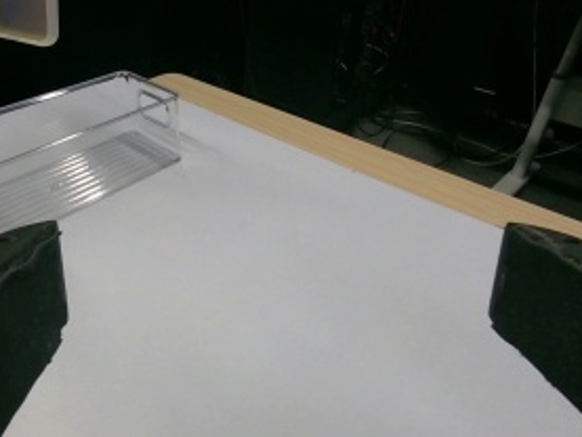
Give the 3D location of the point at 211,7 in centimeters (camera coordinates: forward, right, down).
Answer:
(145.4, -26.1, -69.0)

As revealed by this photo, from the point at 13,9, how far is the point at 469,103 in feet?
5.99

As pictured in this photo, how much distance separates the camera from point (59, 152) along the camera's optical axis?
1.541 feet

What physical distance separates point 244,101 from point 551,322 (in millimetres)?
606

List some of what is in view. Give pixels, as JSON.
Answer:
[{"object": "tray", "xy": [5, 116]}]

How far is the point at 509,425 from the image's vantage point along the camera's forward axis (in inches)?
10.78

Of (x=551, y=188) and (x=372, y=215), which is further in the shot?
(x=551, y=188)

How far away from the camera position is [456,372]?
0.30 metres

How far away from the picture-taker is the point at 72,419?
0.815 ft

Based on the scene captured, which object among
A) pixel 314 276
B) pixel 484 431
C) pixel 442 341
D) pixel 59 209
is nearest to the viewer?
pixel 484 431

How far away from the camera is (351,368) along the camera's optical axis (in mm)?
293

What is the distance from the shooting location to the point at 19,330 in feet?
0.22

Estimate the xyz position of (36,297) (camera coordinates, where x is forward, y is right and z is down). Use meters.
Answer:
(0.072, -0.042, 0.013)

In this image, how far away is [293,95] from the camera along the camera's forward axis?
1701mm

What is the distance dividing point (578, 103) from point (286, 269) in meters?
1.45

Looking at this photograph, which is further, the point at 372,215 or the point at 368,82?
the point at 368,82

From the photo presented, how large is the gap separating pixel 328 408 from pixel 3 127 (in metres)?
0.49

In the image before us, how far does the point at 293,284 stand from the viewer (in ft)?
1.13
